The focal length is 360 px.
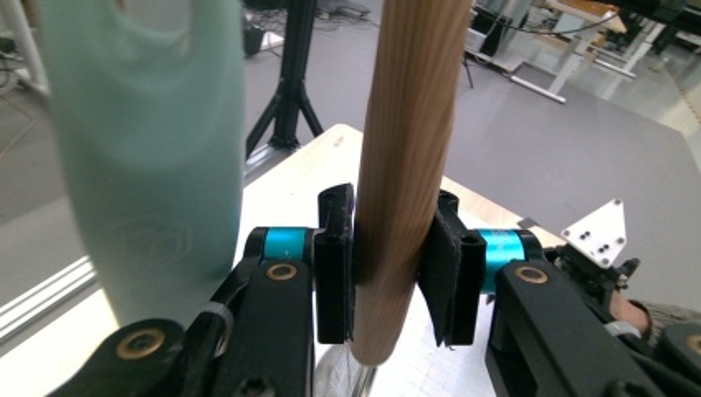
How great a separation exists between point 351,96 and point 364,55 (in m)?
0.719

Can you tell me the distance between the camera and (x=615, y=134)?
2.807 metres

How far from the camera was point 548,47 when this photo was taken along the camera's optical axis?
3.780m

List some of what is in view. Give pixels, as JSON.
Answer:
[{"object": "pale green utensil", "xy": [149, 149]}]

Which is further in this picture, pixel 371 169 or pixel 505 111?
pixel 505 111

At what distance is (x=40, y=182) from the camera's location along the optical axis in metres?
1.244

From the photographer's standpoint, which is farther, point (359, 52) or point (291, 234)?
point (359, 52)

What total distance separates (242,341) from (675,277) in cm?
230.9

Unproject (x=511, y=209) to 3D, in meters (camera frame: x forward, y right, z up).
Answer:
(1.782, 0.801, -0.055)

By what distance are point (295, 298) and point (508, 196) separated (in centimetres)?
197.2

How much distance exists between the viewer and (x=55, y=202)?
1.201 meters

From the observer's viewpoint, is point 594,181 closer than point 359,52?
Yes

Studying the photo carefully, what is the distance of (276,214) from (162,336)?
51.7 cm

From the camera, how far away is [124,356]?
0.168ft

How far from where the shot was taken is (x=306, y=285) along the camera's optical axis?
0.067 m

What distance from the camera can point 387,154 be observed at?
7.5 centimetres

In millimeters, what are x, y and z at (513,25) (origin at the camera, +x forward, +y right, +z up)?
(3286, 1500, 1590)

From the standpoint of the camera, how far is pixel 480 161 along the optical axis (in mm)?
2039
